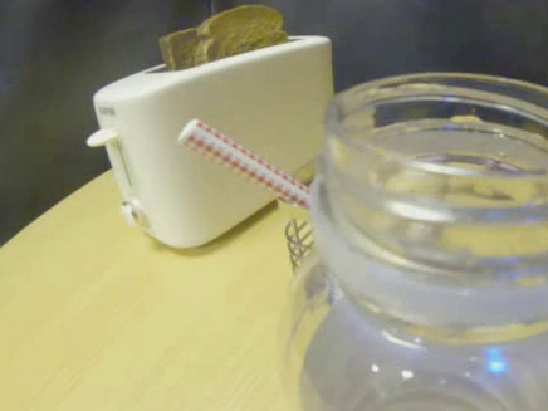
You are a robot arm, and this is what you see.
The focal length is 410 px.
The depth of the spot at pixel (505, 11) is 0.42 metres.
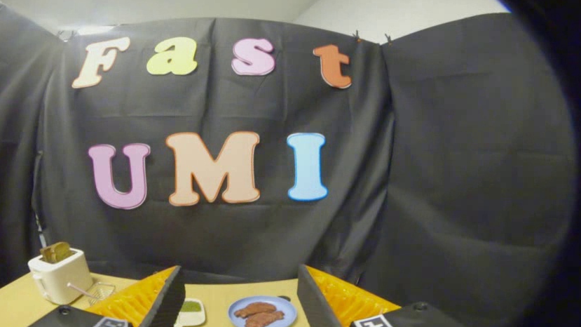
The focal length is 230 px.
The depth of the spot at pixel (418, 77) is 0.79 metres.
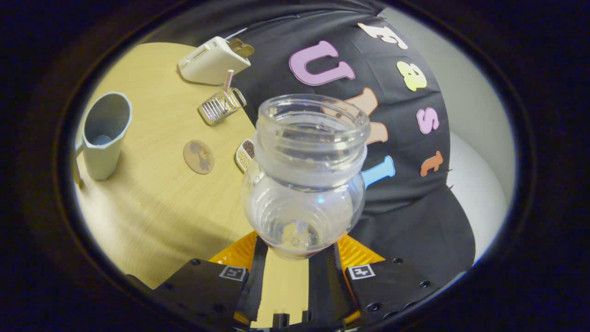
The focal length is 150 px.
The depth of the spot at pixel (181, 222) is 0.18 metres.
